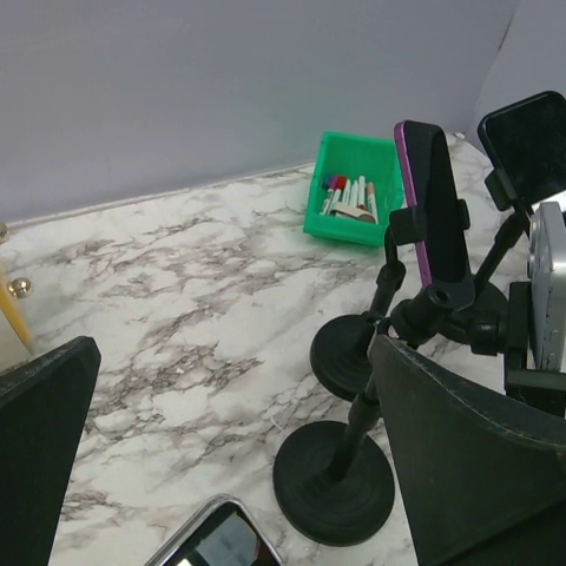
Operator: Is the purple-edged phone @ <421, 142> lost if only the left half of the frame is kept?
Robot: Yes.
Operator: From the camera's perspective, should a hand pushing the small phone @ <550, 264> sideways toward the gripper start on its right or left side?
Robot: Right.
Operator: If the image is read out row by row starting from the top, is the small phone @ <550, 264> reached before the purple-edged phone @ <421, 142>?
Robot: No.
Operator: Pulled directly away from the camera, would the small phone @ <550, 264> lead the way ahead of the purple-edged phone @ <421, 142>?
Robot: No.
Operator: If the small phone @ <550, 264> and the purple-edged phone @ <421, 142> were towed in a line straight toward the camera, would the purple-edged phone @ <421, 142> be in front?
Robot: No.
